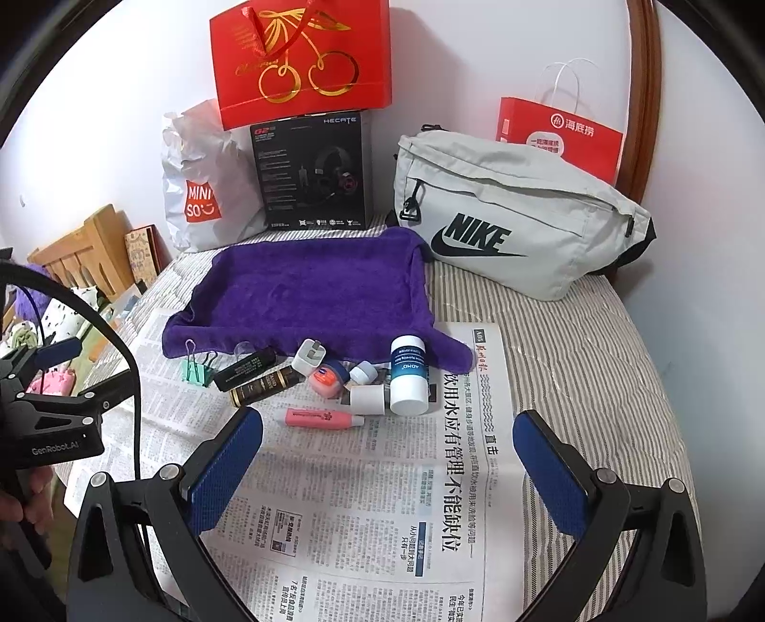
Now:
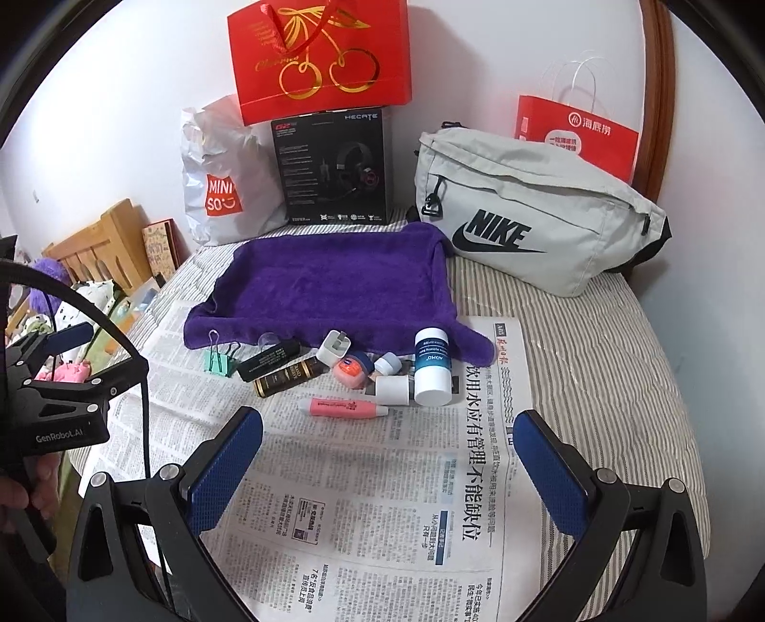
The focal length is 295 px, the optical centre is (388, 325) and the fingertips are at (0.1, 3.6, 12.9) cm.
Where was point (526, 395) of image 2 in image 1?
[506, 403]
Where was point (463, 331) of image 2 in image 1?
[441, 338]
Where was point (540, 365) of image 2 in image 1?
[521, 372]
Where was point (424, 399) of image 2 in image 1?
[401, 409]
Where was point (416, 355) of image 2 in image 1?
[392, 363]
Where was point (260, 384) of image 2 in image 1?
[236, 395]
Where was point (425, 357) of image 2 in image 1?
[401, 365]
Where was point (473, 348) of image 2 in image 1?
[450, 355]
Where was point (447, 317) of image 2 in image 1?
[424, 324]
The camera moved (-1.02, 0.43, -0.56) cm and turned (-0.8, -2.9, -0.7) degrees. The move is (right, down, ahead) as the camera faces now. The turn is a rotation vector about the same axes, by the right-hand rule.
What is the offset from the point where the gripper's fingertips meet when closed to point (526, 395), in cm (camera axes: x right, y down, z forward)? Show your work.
Same point in image 1: (506, 403)
Lens distortion: too large to triangulate
Depth ≈ 27.8 cm
Right of the camera ≈ 14.4 cm
Down from the camera ≈ 7.3 cm
Offset = (right, down, depth) − fingertips = (14.4, 7.3, 27.8) − (0.1, 3.6, 12.9) = (14.3, 3.7, 14.9) cm
Would closing now pinch that exact spot? no
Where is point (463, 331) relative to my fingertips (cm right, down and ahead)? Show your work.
Same point in image 1: (441, 338)
Lens distortion: small
Corrected for the turn = (441, 338) rotated by (0.8, 2.9, 0.7) degrees = (456, 335)
Parallax in x = 456 − 463 = -7 px, too small to triangulate
Depth ≈ 30.2 cm
Right of the camera = (x − centre x) × depth ÷ focal length = (463 − 388) × 30.2 ÷ 295 = 7.7 cm
Down from the camera = (y − centre y) × depth ÷ focal length = (331 − 325) × 30.2 ÷ 295 = 0.6 cm
Offset = (right, down, depth) − fingertips = (7.7, 0.6, 30.2) − (0.1, 3.6, 12.9) = (7.6, -3.0, 17.3) cm
Would closing now pinch that exact spot? no
